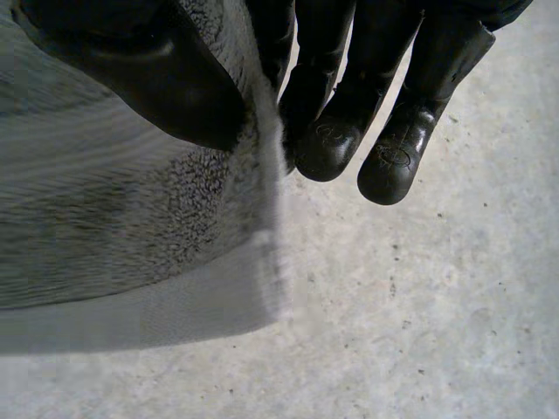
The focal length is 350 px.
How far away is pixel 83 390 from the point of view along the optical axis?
1.558 ft

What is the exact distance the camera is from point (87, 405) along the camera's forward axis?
0.475 meters

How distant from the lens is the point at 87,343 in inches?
18.87

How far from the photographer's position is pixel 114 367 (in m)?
0.491

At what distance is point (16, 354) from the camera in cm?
45.2

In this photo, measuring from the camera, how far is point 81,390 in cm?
47.4
